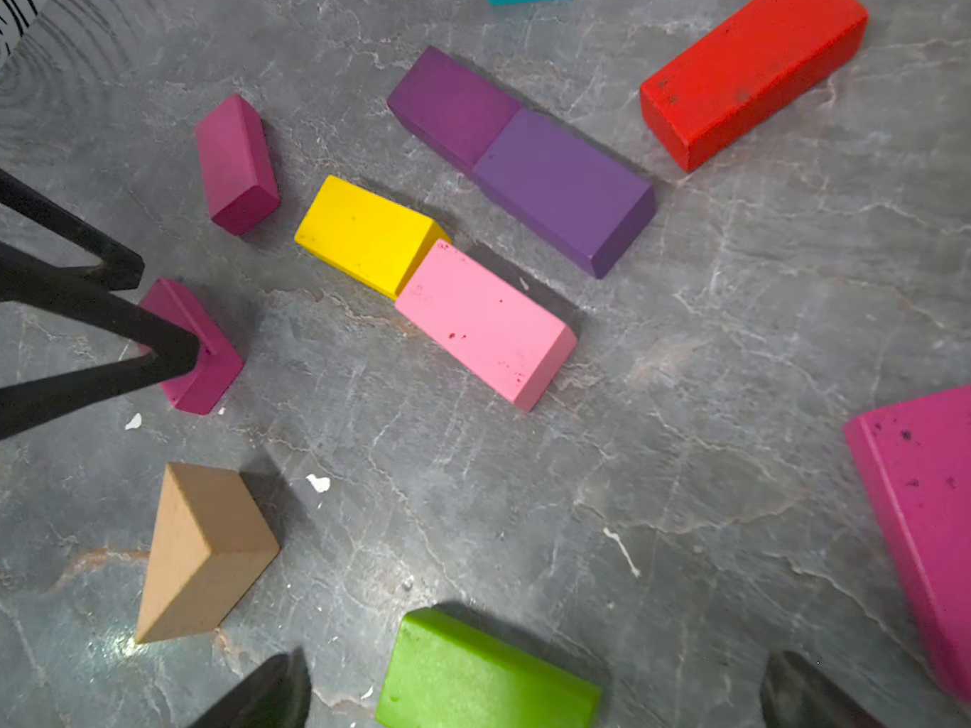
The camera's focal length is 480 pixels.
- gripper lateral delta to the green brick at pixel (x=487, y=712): 0.5 inches left
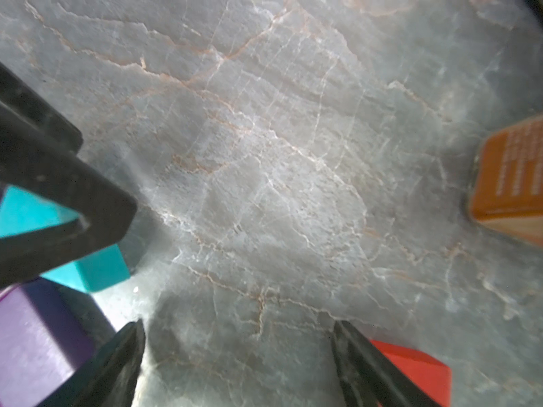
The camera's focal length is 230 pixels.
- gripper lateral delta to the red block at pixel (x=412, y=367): 2.6 inches right
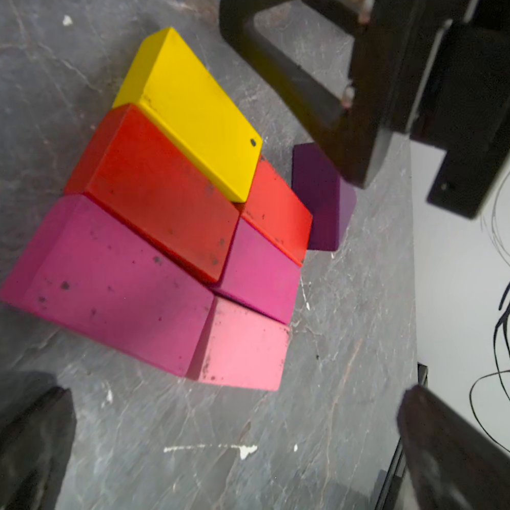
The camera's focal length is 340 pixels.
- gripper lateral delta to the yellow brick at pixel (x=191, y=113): 0.6 inches left
